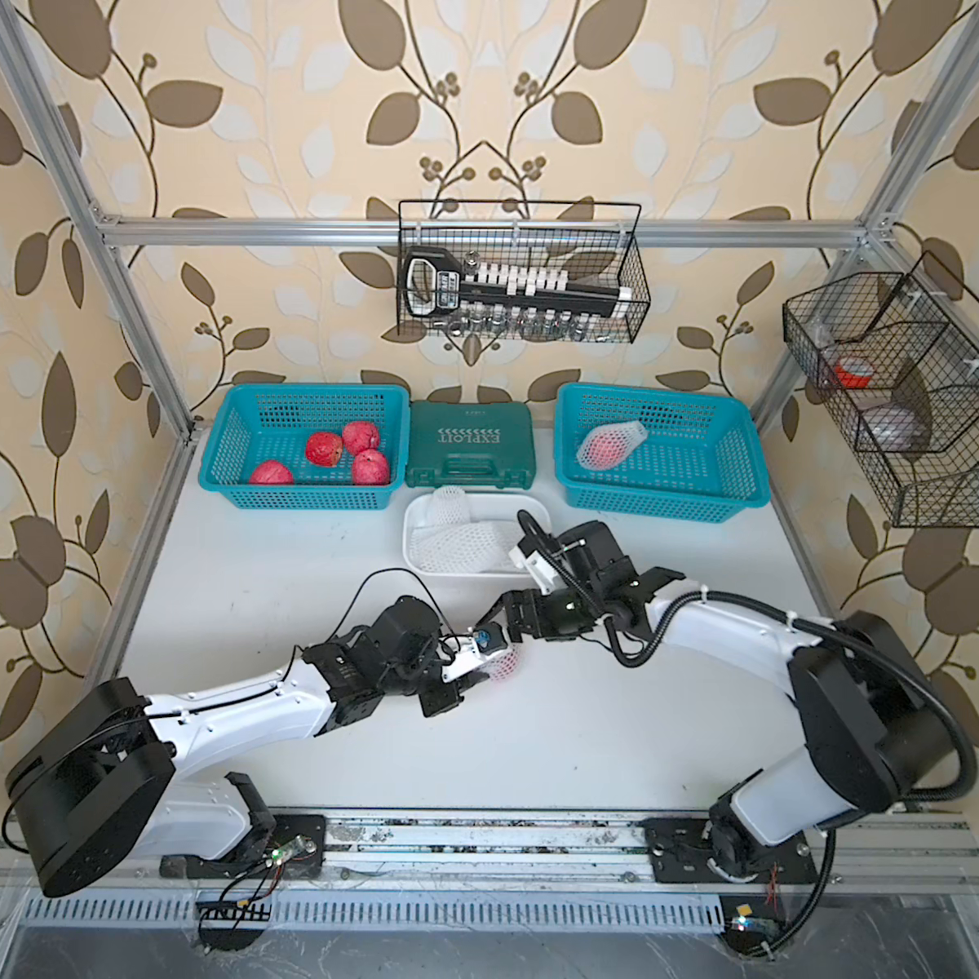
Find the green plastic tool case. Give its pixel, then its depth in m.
(450, 444), 1.140 m
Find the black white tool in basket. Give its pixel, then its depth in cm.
(483, 295), 85.9 cm
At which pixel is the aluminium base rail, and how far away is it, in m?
(297, 852), 0.741 m
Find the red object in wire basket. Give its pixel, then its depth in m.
(854, 373), 0.823 m
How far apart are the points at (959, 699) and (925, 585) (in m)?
0.153
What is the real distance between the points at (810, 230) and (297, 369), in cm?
89.8
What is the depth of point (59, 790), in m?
0.439
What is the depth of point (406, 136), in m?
0.847
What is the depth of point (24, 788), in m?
0.442
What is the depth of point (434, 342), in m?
1.117
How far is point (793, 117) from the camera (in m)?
0.824
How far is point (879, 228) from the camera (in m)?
0.905
